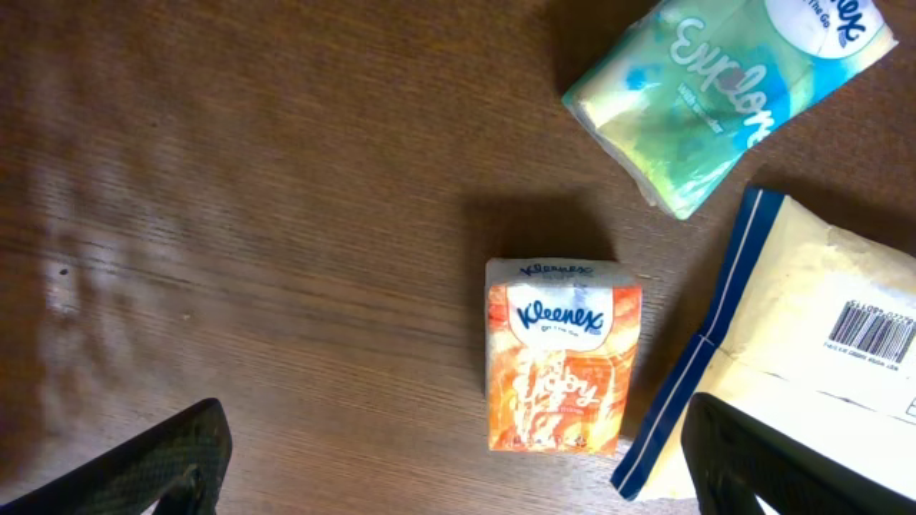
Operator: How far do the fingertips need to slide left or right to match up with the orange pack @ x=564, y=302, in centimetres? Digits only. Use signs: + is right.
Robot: 3.5
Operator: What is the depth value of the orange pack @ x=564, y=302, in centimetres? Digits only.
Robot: 15.5
